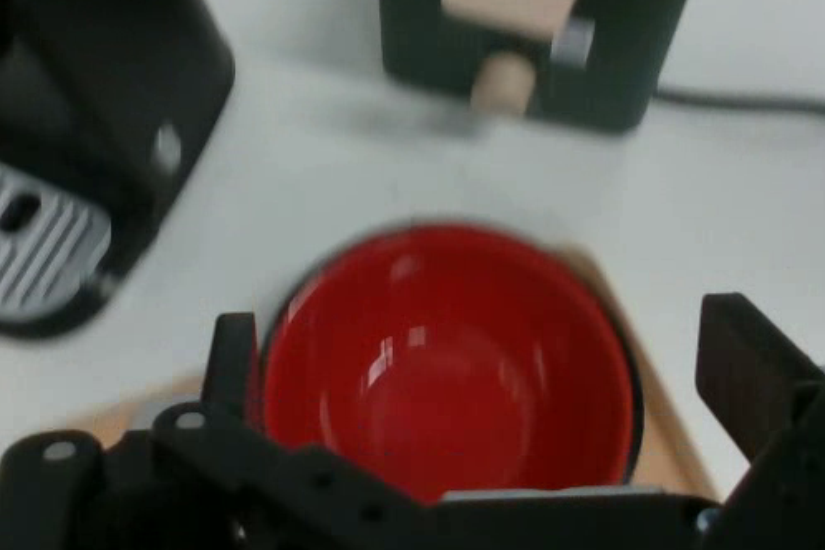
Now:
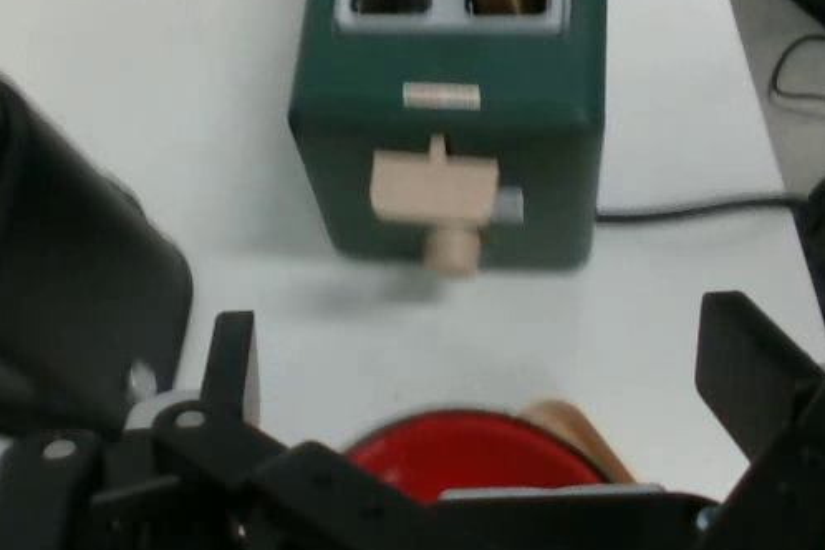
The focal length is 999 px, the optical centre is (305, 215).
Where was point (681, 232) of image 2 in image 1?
[735, 126]
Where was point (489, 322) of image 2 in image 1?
[520, 173]
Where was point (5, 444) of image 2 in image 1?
[22, 182]
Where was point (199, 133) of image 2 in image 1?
out of view
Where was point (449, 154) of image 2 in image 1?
out of view
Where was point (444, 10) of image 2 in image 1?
out of view
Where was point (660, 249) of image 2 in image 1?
[709, 138]
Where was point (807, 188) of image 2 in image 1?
out of view
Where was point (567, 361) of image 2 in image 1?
[588, 226]
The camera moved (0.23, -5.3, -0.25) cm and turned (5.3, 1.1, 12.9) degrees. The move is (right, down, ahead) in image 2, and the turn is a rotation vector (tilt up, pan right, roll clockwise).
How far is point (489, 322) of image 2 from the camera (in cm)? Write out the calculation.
Match in image 1: (520, 173)
Lens distortion: small
Without the rotation = (520, 173) rotated by (-5.3, -1.1, -12.9) degrees = (495, 220)
Disparity in y = 220 - 322 = -102 px
Pixels from centre = 220 - 215 = 5 px
Depth = (focal length * move down - pixels from centre * move ahead) / disparity = (999 * (-5.3) - 5 * (-0.25)) / (-102) = (-5294.7 - (-1.25)) / (-102) = -5293.45 / (-102) = 51.9 cm
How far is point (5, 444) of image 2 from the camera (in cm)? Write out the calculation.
Match in image 1: (22, 182)
Lens distortion: small
Without the rotation = (22, 182) rotated by (-5.3, -1.1, -12.9) degrees = (10, 341)
Disparity in y = 341 - 444 = -103 px
Pixels from centre = 341 - 215 = 126 px
Depth = (focal length * move down - pixels from centre * move ahead) / disparity = (999 * (-5.3) - 126 * (-0.25)) / (-103) = (-5294.7 - (-31.5)) / (-103) = -5263.2 / (-103) = 51.1 cm
